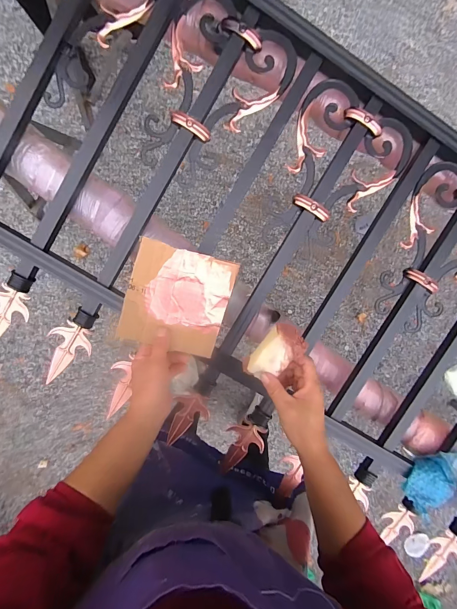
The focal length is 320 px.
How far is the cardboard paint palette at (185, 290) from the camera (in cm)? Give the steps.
Edge pixels: (199, 253), (171, 350)
Real span ≈ 15.5 cm
Span in the image = √((199 − 171)² + (350 − 253)²) = 101 px
Depth = focal length × real span ÷ span in the image = 320 × 15.5 ÷ 101 = 49.1 cm
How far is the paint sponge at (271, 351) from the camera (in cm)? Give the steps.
Edge pixels: (294, 326), (254, 377)
Real span ≈ 8.9 cm
Span in the image = √((294 − 254)² + (377 − 326)²) = 65 px
Depth = focal length × real span ÷ span in the image = 320 × 8.9 ÷ 65 = 43.8 cm
